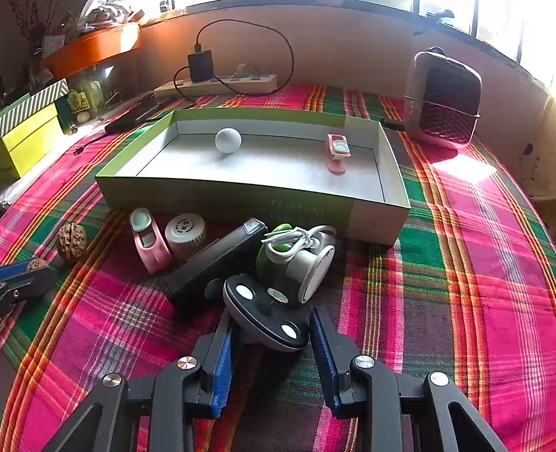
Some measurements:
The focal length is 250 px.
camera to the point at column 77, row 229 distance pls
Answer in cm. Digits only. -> 15.3
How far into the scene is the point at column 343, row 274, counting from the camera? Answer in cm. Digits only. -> 15.1
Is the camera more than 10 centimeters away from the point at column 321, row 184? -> yes
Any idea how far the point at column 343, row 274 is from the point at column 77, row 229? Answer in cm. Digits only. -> 19.9
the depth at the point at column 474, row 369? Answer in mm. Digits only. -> 99
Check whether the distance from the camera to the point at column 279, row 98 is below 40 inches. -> yes
